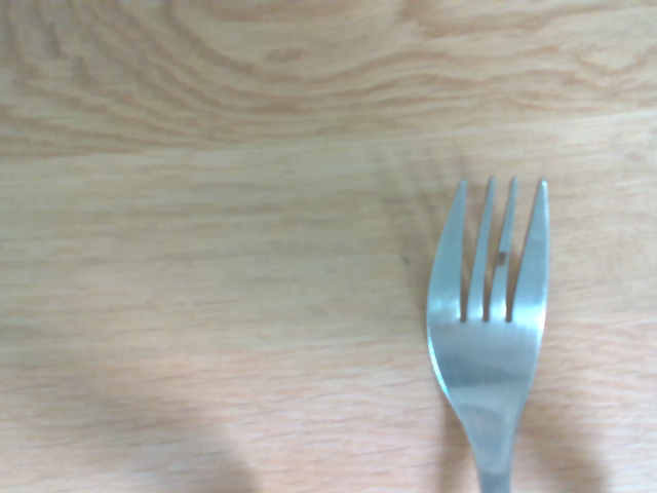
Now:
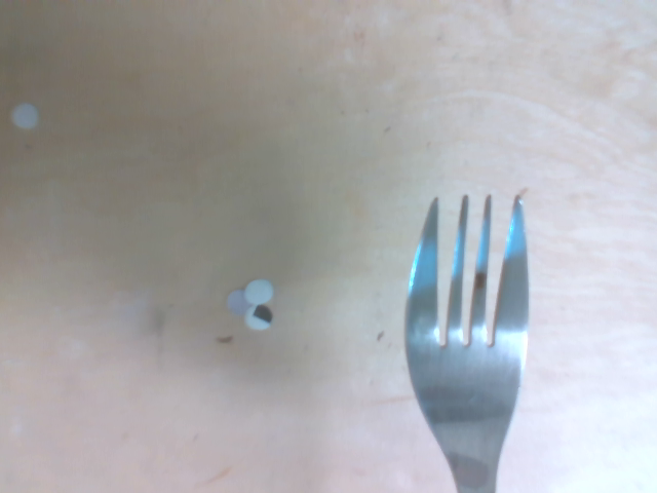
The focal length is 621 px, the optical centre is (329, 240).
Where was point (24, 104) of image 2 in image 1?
out of view
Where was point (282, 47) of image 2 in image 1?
out of view
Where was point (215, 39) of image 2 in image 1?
out of view
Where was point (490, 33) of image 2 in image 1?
out of view
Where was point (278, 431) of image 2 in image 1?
out of view
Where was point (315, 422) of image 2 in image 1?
out of view
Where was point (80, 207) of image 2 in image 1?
out of view
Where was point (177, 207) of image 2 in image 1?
out of view
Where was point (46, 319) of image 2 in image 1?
out of view
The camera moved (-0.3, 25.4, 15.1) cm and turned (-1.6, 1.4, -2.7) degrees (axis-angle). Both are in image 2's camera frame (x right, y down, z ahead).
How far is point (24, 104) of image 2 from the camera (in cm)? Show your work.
In image 1: out of view, so can't triangulate
Estimated depth ≈ 20.3 cm
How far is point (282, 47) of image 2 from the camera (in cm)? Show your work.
In image 1: out of view, so can't triangulate
Estimated depth ≈ 20.6 cm
